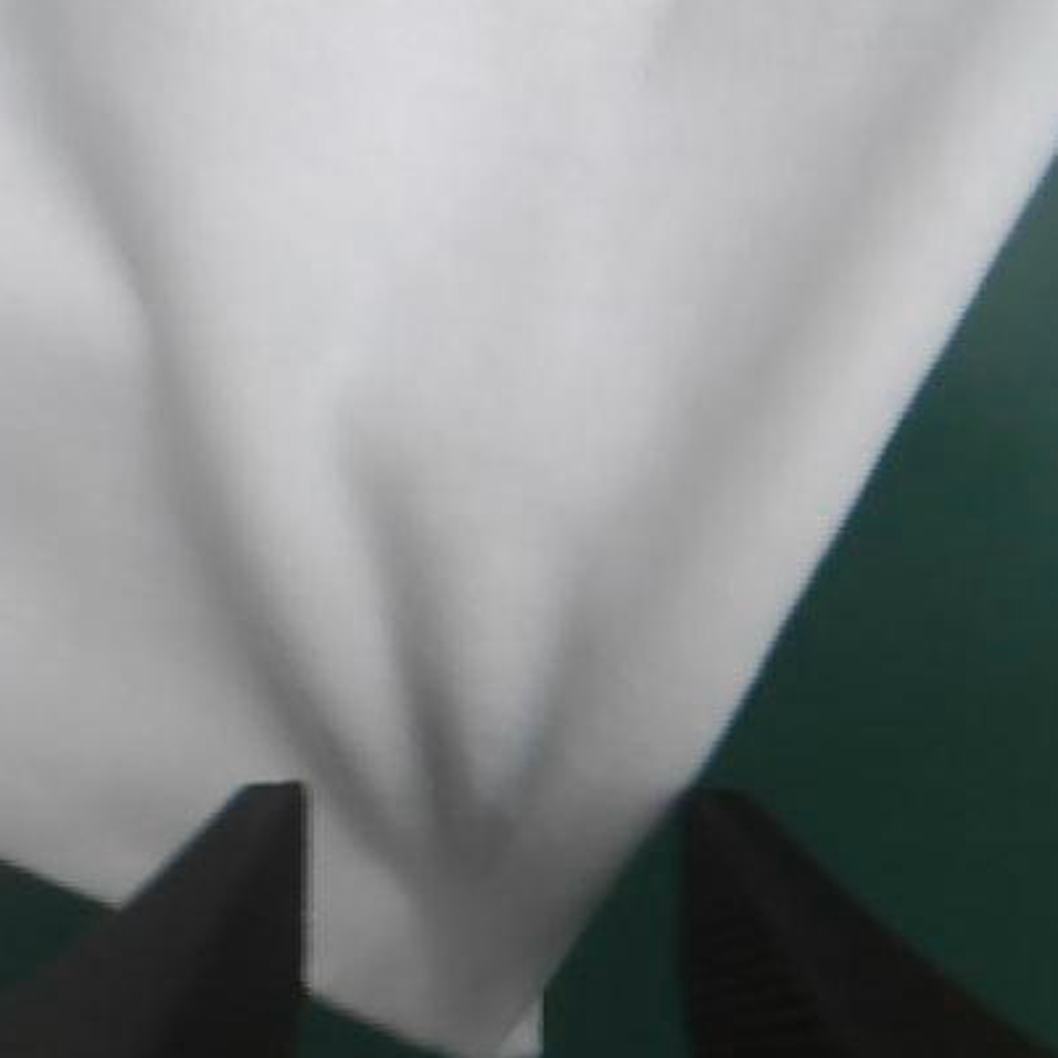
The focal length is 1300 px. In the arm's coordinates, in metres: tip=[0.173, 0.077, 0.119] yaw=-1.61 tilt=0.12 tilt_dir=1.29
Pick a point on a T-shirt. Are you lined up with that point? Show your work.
T-shirt: pixel (296, 362)
Going straight down, the gripper lands at: (524, 708)
Gap right in the image ≈ -0.027 m
Gap up in the image ≈ 0.040 m
Image right, in the arm's axes = (cos(yaw), sin(yaw)) = (cos(-1.61), sin(-1.61)) = (-0.039, -0.999)
Image up, in the arm's axes = (-sin(yaw), cos(yaw)) = (0.999, -0.039)
Move = gap right × image right + gap up × image up = -0.027 × (-0.039, -0.999) + 0.040 × (0.999, -0.039) = (0.041, 0.025) m
New position = tip + move = (0.173, 0.077) + (0.041, 0.025) = (0.214, 0.102) m
Length of the move = √(0.041² + 0.025²) = 0.048 m
Lined up (within 0.02 m)? 0.048 ≥ 0.02, so no
